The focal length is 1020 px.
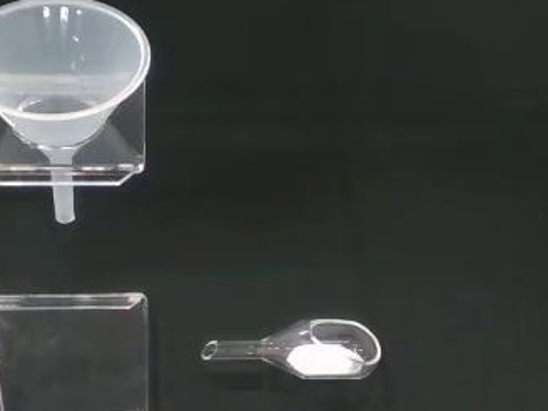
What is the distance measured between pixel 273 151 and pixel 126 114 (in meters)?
0.30

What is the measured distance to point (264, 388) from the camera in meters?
0.61

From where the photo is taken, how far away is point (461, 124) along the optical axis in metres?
0.81

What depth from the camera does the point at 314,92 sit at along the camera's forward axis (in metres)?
0.83

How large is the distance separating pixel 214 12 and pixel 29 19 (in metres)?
0.44

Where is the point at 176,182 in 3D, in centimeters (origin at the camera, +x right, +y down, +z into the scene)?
(-7.1, -1.6, 73.5)

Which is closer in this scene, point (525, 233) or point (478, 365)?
point (478, 365)

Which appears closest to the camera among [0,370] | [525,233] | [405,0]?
[0,370]

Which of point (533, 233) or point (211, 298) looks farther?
point (533, 233)

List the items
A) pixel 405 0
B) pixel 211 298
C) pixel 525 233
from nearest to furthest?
pixel 211 298 < pixel 525 233 < pixel 405 0

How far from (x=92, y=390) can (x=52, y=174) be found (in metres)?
0.18

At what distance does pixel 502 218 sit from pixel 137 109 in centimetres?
34.3

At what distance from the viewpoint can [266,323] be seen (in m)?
0.65

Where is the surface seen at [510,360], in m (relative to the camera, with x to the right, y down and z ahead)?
(0.143, 0.094, 0.647)

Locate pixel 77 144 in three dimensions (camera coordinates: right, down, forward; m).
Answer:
(-0.091, -0.028, 0.469)

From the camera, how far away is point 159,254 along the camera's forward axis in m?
0.68

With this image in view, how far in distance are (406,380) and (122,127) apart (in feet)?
0.83

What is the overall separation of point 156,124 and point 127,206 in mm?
94

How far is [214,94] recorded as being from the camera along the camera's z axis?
2.677ft

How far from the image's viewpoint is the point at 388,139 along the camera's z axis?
792 millimetres

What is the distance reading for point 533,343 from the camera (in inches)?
25.88

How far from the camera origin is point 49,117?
433mm

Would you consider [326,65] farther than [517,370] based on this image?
Yes
